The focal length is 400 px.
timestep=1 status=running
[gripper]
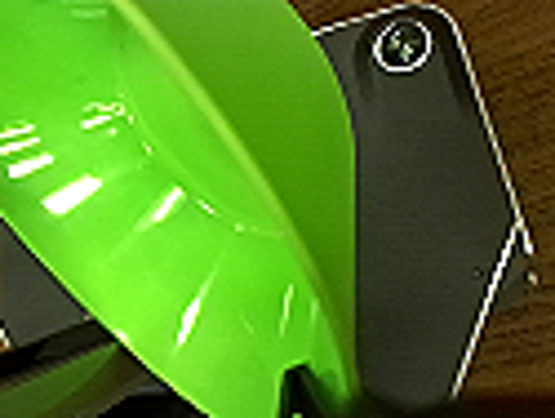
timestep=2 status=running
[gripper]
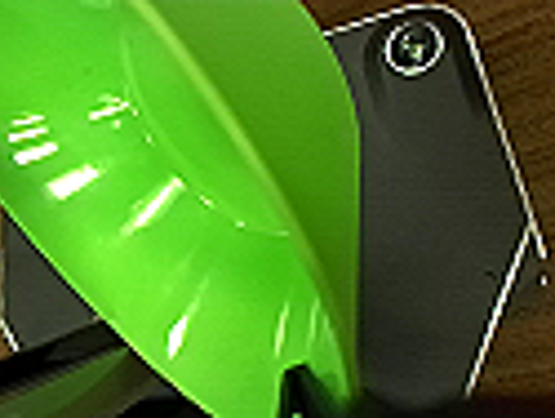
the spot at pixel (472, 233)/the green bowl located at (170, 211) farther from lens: spot at pixel (472, 233)
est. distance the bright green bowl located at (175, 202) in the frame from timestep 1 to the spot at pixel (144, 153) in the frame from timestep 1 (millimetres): 29
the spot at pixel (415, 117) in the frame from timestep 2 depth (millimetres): 411
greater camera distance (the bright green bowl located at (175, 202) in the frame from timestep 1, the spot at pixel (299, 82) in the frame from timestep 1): bright green bowl located at (175, 202) in the frame from timestep 1
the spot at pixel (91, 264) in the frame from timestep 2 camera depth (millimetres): 197
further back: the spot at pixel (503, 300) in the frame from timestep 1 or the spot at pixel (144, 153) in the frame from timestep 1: spot at pixel (503, 300) in the frame from timestep 1
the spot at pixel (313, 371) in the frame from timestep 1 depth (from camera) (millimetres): 120
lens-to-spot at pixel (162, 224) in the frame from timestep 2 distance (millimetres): 201
